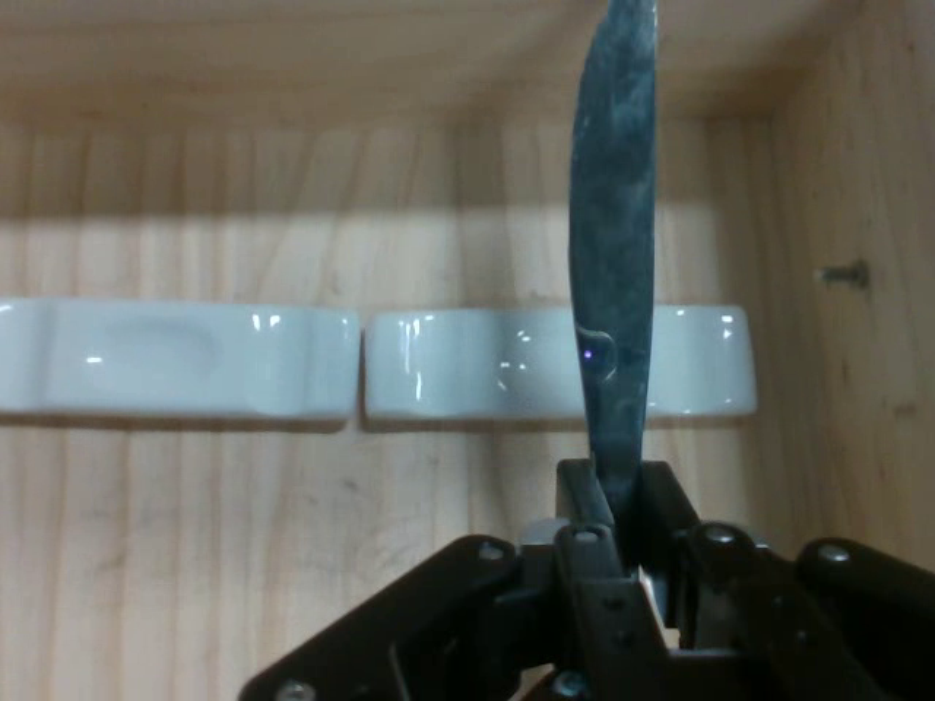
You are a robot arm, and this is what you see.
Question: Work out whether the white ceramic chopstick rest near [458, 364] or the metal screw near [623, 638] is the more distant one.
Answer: I'd go with the white ceramic chopstick rest.

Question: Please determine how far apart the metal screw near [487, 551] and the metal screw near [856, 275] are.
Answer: Just about 15.3 centimetres.

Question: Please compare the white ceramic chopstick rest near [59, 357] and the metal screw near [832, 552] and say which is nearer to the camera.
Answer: The metal screw sits closer.

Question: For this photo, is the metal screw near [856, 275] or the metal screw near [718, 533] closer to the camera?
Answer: Pretty sure it's the metal screw near [718, 533].

